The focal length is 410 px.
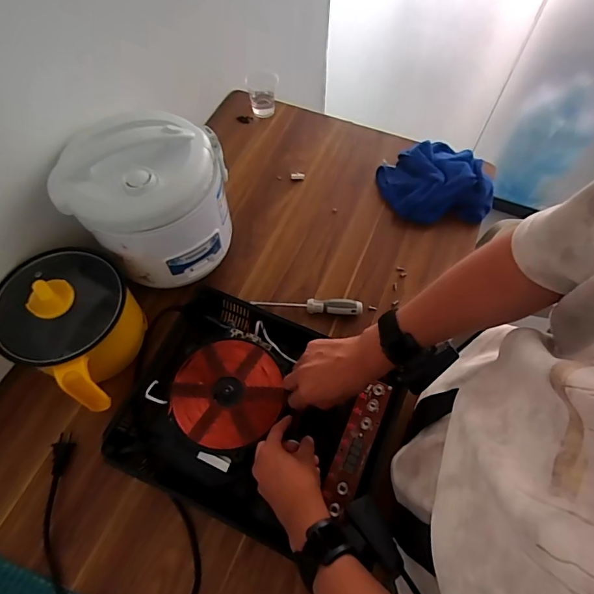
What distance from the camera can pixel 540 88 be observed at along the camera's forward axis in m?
1.364

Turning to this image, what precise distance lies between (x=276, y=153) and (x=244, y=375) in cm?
50.9

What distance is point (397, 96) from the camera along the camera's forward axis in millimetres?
1602

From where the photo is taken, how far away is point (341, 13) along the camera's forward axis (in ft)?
4.539

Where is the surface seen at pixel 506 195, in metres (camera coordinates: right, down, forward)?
(0.880, -0.424, 1.711)

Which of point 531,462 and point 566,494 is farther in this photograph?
point 531,462

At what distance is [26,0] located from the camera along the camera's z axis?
1.343m

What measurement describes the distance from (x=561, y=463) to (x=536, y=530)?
45 millimetres

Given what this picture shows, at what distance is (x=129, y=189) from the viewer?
0.519 meters

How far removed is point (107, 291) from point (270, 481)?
36.8 cm

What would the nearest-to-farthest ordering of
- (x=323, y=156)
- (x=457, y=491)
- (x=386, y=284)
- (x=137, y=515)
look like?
(x=457, y=491) < (x=137, y=515) < (x=386, y=284) < (x=323, y=156)

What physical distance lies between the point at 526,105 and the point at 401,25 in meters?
0.510

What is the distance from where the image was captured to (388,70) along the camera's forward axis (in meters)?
1.495

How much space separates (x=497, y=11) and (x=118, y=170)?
133.0cm

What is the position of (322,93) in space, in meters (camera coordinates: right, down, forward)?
(0.103, -0.837, 1.672)

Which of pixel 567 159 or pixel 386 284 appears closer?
pixel 386 284

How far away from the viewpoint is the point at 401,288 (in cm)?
69.4

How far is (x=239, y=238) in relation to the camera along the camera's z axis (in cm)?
74.4

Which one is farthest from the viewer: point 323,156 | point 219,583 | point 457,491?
point 323,156

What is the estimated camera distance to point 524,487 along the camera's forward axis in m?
0.256

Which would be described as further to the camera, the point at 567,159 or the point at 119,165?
the point at 567,159

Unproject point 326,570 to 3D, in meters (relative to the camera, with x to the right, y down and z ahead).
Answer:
(0.025, 0.232, 0.344)

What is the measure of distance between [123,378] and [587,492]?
1.965 feet
